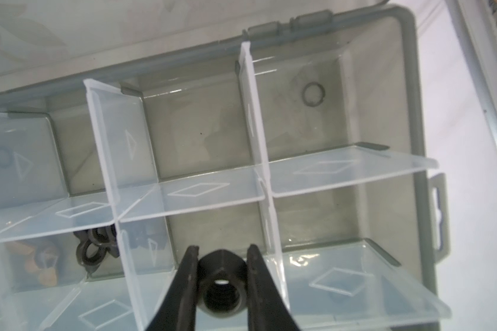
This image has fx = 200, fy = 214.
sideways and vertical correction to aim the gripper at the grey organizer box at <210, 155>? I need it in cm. Left by 0.9 centimetres, up by 1.7 centimetres
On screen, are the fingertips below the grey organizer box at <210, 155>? Yes
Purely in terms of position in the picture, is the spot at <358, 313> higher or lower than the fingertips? Lower
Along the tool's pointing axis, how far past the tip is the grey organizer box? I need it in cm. About 6.6 centimetres
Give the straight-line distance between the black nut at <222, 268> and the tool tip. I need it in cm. About 1.4 centimetres
